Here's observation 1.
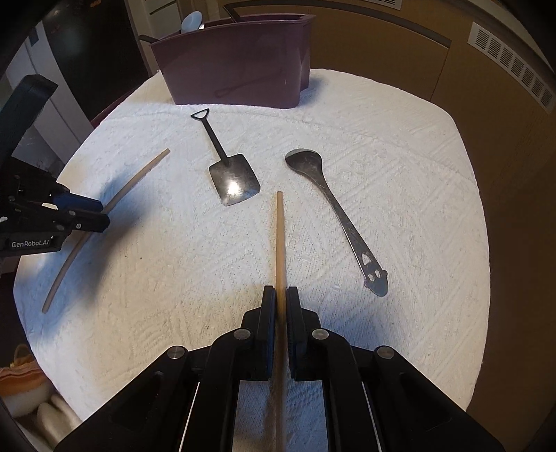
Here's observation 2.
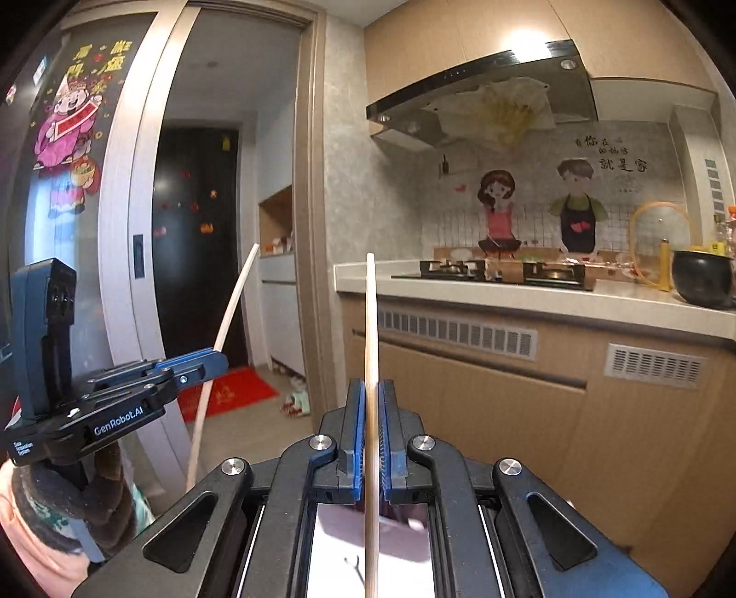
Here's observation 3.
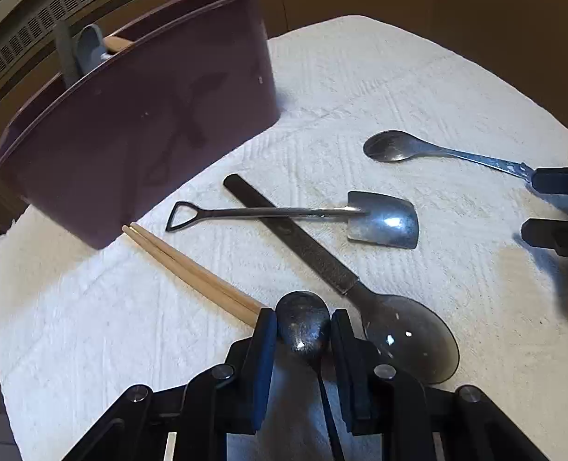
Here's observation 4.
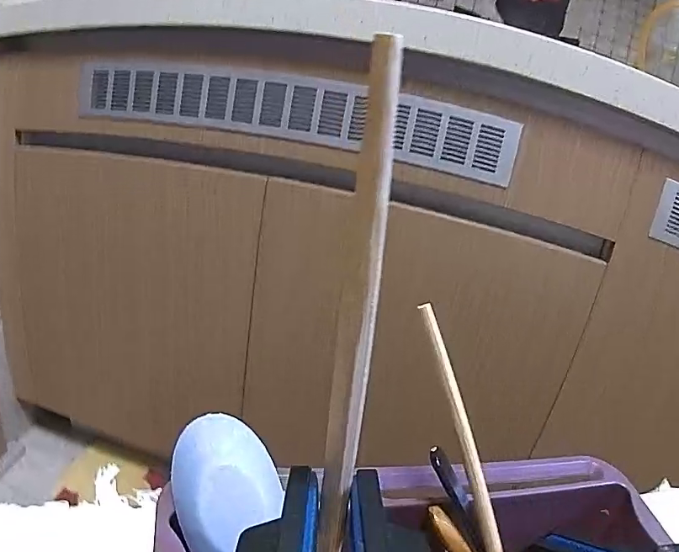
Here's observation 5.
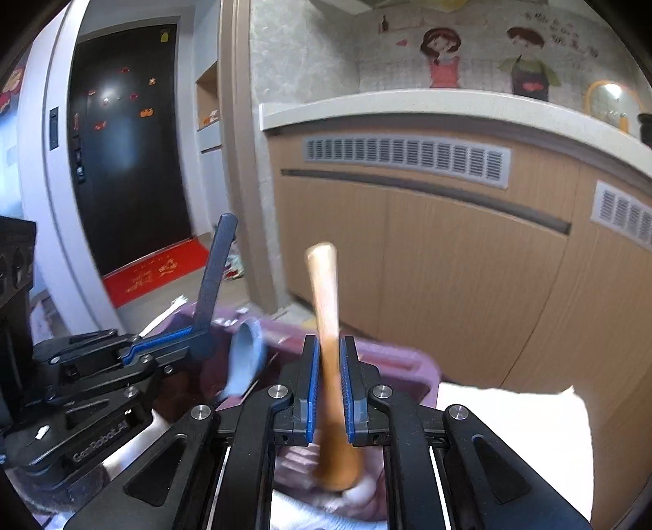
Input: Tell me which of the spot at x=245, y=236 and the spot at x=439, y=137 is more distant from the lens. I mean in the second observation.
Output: The spot at x=245, y=236
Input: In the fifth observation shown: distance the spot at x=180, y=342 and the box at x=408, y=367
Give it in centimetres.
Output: Roughly 12.7 cm
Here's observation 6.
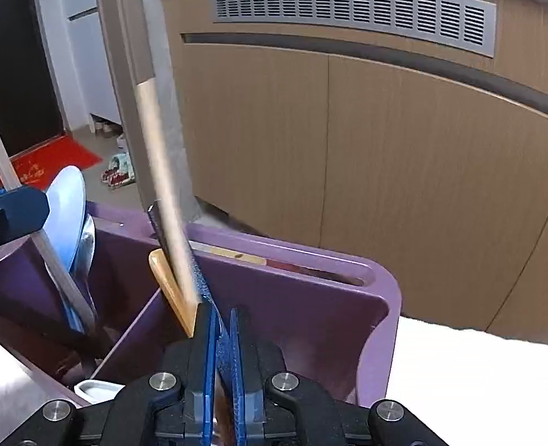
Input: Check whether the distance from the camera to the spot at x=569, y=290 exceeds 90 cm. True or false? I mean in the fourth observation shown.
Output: False
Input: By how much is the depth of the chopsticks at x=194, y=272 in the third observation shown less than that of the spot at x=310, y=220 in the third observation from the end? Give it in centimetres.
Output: 50.0 cm
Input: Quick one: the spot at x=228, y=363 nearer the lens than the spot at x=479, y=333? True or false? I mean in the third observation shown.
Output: True
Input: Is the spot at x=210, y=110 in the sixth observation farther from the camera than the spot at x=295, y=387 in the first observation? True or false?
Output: True
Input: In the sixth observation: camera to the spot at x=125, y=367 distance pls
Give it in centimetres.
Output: Roughly 11.6 cm
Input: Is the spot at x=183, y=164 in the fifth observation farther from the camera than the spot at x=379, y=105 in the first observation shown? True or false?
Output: True
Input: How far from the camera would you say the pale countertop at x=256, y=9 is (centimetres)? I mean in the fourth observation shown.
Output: Roughly 55.3 cm
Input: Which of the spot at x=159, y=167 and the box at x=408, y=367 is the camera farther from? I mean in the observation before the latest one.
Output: The spot at x=159, y=167
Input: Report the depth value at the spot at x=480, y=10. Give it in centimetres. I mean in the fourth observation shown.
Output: Roughly 101.7 cm
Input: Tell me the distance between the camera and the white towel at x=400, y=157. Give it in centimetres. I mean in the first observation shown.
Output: Roughly 17.0 cm
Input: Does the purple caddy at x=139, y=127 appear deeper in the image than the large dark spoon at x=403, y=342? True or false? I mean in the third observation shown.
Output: True
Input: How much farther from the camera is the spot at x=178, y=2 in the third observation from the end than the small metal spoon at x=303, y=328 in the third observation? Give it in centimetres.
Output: 45.3 cm
